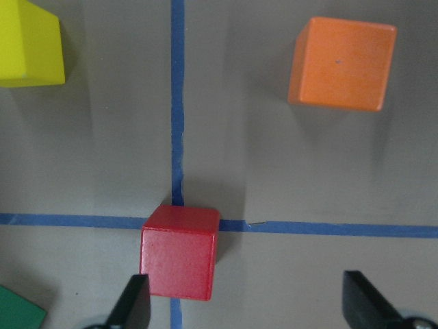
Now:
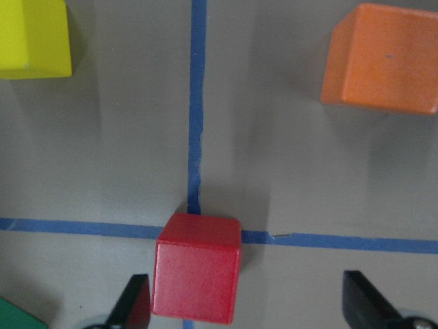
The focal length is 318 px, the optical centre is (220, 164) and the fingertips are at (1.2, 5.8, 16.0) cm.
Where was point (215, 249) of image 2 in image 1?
[194, 233]
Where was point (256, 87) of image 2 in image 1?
[231, 90]
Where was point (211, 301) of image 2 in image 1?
[191, 280]
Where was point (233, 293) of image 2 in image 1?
[211, 272]
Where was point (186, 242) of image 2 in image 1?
[168, 228]
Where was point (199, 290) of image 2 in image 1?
[180, 270]
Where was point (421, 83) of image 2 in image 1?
[366, 85]
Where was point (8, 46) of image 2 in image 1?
[8, 58]
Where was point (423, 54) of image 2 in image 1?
[367, 59]
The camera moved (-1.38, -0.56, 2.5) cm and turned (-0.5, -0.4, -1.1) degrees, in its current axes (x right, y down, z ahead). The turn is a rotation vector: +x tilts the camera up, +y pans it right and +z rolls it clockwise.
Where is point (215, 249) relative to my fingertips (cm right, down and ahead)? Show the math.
Match in image 1: (194, 233)
Lens distortion: small
Corrected for the turn = (194, 233) rotated by (0.5, 0.4, 1.1) degrees = (195, 230)
Disparity in x = 195 − 215 = -20 px
Pixels from centre = 195 − 220 = -25 px
Depth = (focal length × move right − pixels from centre × move ahead) / disparity = (318 × (-1.38) − (-25) × 2.5) / (-20) = (-438.84 − (-62.5)) / (-20) = -376.34 / (-20) = 18.8 cm
Right of the camera = (x − centre x) × depth / focal length = (215 − 220) × 18.8 / 318 = -0.3 cm
Down from the camera = (y − centre y) × depth / focal length = (249 − 164) × 18.8 / 318 = 5.0 cm
From the fingertips = (right, down, depth) − fingertips = (-0.3, 5.0, 18.8) − (1.2, 5.8, 16.0) = (-1.5, -0.8, 2.8) cm
Would closing now pinch that exact spot? no
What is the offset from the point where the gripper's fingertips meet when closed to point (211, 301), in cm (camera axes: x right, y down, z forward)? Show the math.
Match in image 1: (191, 280)
Lens distortion: small
Corrected for the turn = (191, 280) rotated by (0.5, 0.4, 1.1) degrees = (191, 276)
Disparity in y = 276 − 301 = -25 px
Pixels from centre = 276 − 164 = 112 px
Depth = (focal length × move down − pixels from centre × move ahead) / disparity = (318 × (-0.56) − 112 × 2.5) / (-25) = (-178.08 − 280) / (-25) = -458.08 / (-25) = 18.3 cm
Right of the camera = (x − centre x) × depth / focal length = (211 − 220) × 18.3 / 318 = -0.5 cm
Down from the camera = (y − centre y) × depth / focal length = (301 − 164) × 18.3 / 318 = 7.9 cm
From the fingertips = (right, down, depth) − fingertips = (-0.5, 7.9, 18.3) − (1.2, 5.8, 16.0) = (-1.7, 2.1, 2.3) cm
Would closing now pinch that exact spot? no
